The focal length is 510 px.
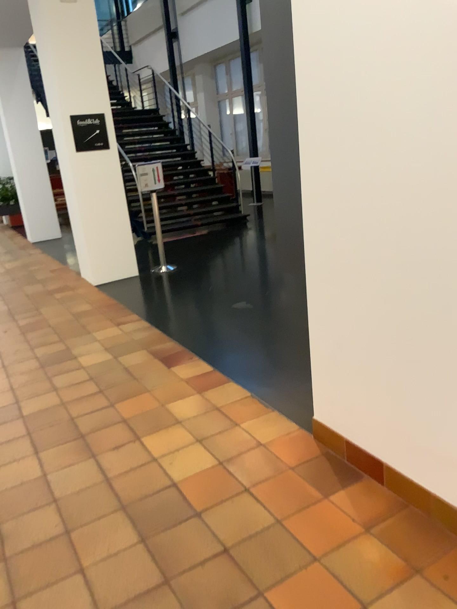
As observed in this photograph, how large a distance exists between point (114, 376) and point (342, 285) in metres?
2.08

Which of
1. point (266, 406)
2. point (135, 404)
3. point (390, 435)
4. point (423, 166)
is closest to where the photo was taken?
point (423, 166)

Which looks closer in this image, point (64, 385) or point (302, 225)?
point (302, 225)

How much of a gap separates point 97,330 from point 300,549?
3.12 m

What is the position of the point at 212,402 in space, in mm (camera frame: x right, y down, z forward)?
(-96, 645, 3131)

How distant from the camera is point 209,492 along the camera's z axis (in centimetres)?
230

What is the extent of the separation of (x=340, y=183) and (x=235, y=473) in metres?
1.41

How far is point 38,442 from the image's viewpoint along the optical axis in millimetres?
2873

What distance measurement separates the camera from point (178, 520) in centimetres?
215

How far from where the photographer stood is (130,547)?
2037mm

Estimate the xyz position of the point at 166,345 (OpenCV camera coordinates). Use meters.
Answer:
(-0.49, 0.38, 4.12)

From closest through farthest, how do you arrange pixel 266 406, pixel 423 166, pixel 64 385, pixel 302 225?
pixel 423 166
pixel 302 225
pixel 266 406
pixel 64 385

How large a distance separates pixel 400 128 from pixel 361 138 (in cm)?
18

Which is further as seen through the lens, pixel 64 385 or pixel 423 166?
pixel 64 385

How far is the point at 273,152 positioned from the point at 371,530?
1.67 meters

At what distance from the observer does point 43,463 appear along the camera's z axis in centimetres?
266

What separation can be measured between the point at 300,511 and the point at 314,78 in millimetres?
1768

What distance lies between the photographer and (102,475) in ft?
8.22

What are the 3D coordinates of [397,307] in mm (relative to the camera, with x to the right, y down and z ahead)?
(640, 34, 1906)

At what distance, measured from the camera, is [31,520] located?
7.36ft

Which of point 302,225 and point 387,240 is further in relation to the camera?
point 302,225

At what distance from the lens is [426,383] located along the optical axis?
1877mm

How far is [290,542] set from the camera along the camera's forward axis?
197 centimetres
